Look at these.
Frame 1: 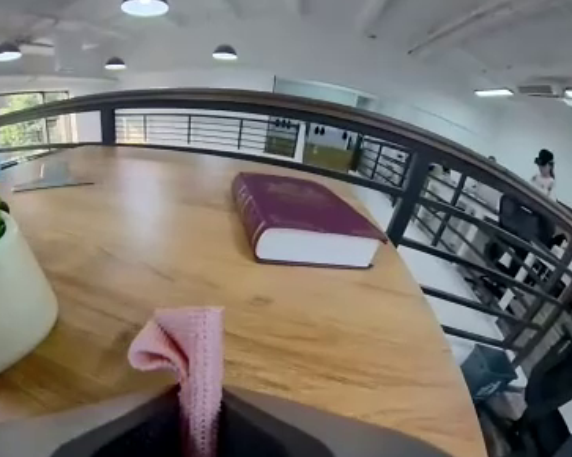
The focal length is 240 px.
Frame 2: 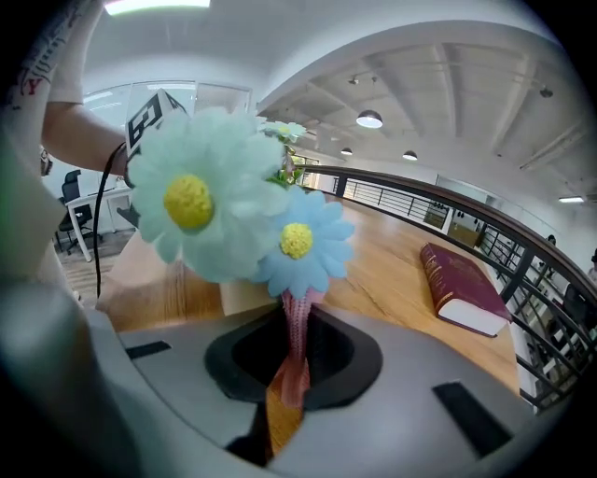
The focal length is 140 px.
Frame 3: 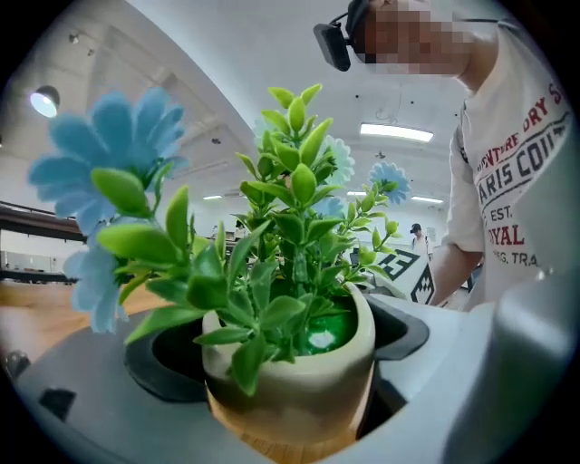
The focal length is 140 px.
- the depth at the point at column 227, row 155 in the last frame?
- 333.3 cm
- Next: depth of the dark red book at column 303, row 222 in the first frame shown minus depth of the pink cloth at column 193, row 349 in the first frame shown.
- 19.5 cm
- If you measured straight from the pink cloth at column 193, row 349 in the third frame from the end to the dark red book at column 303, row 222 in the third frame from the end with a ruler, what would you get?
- 20.8 cm
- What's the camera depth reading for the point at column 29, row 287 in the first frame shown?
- 8.9 cm
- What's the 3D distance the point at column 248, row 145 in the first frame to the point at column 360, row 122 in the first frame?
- 538.8 cm
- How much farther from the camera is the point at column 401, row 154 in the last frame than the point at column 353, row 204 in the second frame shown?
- 135.5 cm
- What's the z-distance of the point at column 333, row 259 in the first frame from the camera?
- 28.7 cm
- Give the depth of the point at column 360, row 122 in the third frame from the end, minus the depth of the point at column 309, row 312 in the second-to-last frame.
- 72.1 cm
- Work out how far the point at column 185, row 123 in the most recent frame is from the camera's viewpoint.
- 215.4 cm
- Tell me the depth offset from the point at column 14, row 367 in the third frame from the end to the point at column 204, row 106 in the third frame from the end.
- 74.9 cm
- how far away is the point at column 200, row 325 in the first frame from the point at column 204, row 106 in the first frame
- 91.9 cm
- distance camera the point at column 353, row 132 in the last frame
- 205.5 cm
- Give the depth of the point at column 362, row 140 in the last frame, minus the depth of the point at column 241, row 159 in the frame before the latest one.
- 210.3 cm
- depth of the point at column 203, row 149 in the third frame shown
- 304.1 cm
